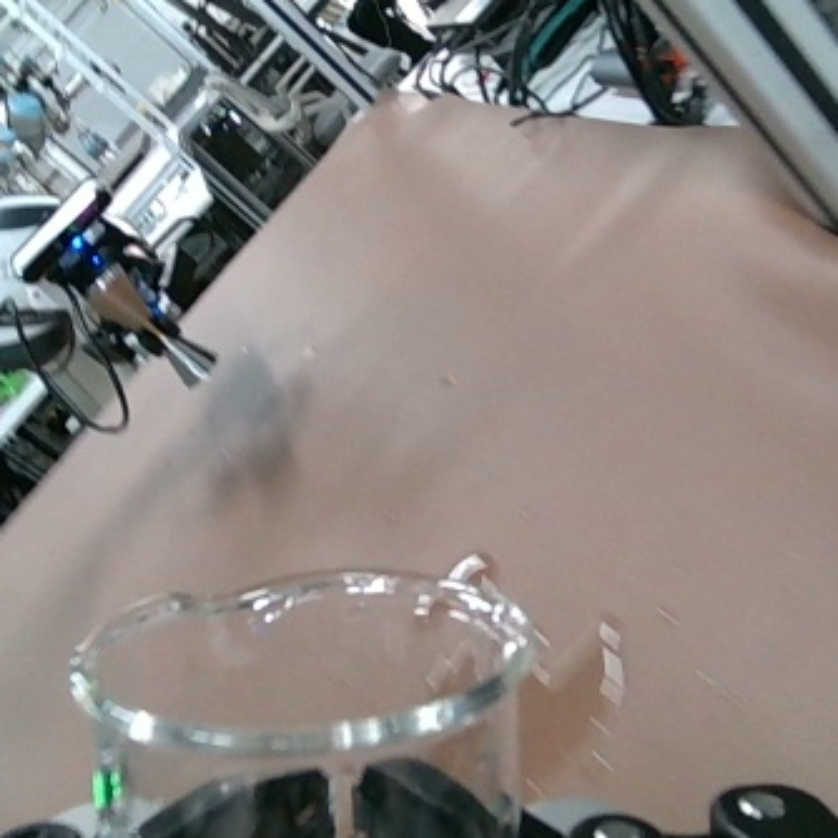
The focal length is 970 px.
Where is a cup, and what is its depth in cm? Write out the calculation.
Location: (304, 786)
Opposite edges: (94, 779), (518, 779)
Size in the image = 518 - 94 = 424 px
Actual size ≈ 5.1 cm
Distance = focal length · actual size / size in the image = 970 · 5.1 / 424 = 11.7 cm
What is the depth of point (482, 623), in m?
0.135
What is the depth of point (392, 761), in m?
0.108
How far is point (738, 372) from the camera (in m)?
0.460
